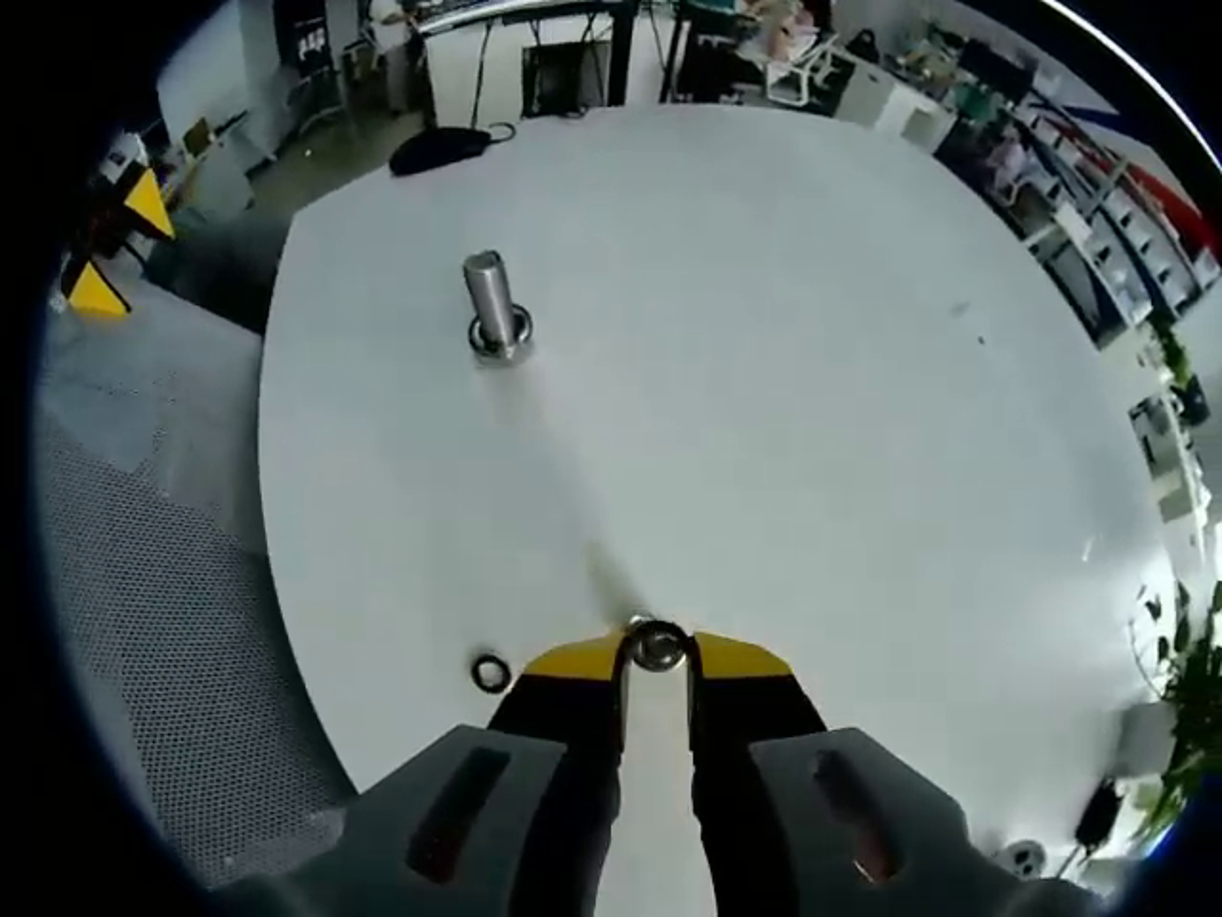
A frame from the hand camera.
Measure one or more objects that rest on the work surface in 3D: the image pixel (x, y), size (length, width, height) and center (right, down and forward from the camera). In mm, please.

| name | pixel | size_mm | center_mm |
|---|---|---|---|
| silver metal bolt | [499, 331] | [35, 27, 67] | [-60, -73, 190] |

